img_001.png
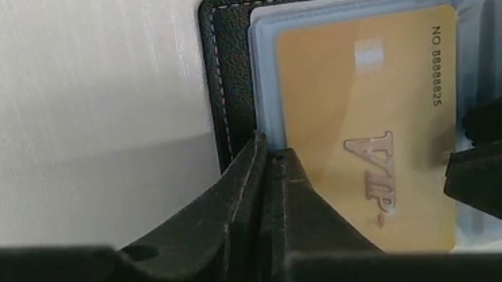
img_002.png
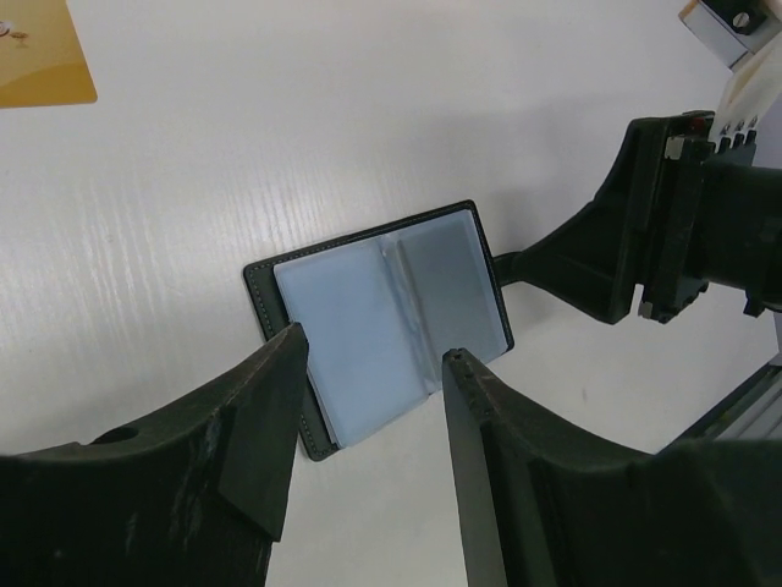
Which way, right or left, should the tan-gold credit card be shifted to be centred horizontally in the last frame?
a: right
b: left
a
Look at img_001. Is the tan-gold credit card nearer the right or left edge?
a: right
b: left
a
